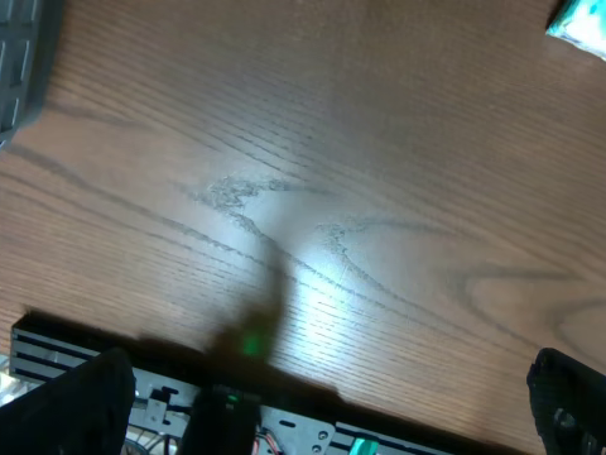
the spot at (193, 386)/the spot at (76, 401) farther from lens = The spot at (193, 386).
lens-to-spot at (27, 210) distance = 0.35 m.
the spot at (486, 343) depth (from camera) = 0.36 m.
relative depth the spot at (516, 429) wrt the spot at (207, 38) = 0.11 m.
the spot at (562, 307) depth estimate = 0.34 m.
